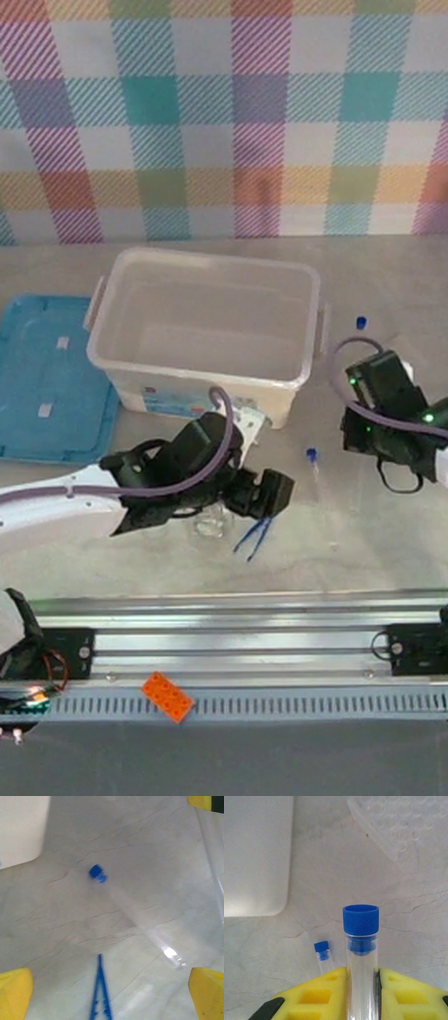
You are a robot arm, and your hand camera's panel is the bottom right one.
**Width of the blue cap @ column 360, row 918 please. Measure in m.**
0.015m

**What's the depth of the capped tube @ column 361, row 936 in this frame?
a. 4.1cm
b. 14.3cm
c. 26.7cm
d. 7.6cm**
d

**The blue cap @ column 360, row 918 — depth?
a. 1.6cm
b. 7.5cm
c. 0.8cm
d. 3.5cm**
b

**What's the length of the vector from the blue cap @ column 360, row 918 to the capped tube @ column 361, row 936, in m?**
0.008m

